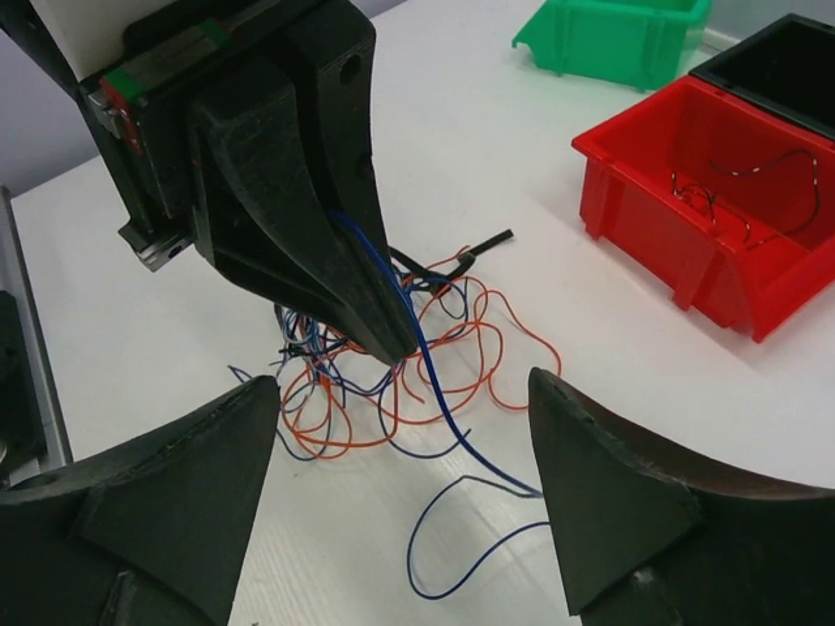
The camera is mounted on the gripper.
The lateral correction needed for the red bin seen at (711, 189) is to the right.
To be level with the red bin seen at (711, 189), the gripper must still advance 26.8 cm.
